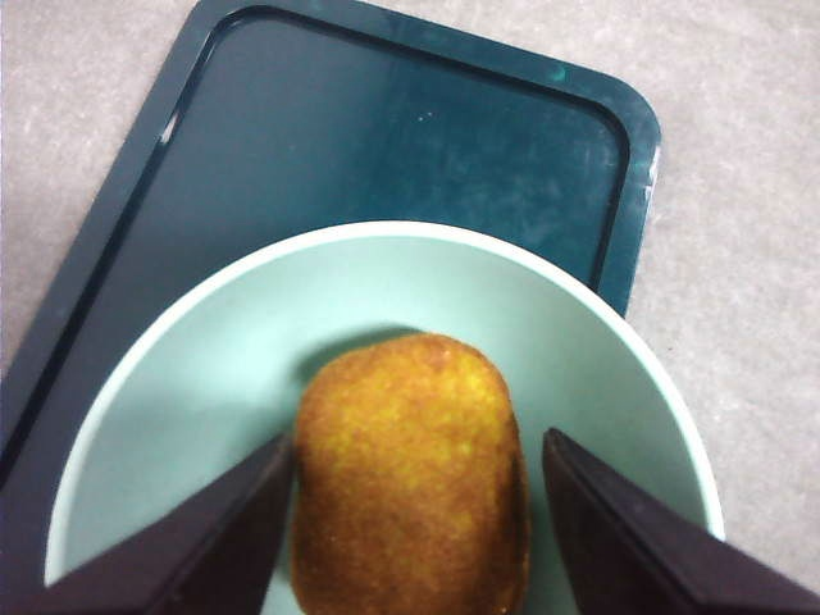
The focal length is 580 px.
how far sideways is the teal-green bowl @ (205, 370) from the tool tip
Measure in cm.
Left by 4.7 cm.
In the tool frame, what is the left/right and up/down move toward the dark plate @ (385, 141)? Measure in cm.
Left by 1.3 cm and up by 5.5 cm.
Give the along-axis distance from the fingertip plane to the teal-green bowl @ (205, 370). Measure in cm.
~0.9 cm.
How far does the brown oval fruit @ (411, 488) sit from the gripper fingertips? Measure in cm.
~0.9 cm.
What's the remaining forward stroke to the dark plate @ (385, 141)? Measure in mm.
~97 mm.
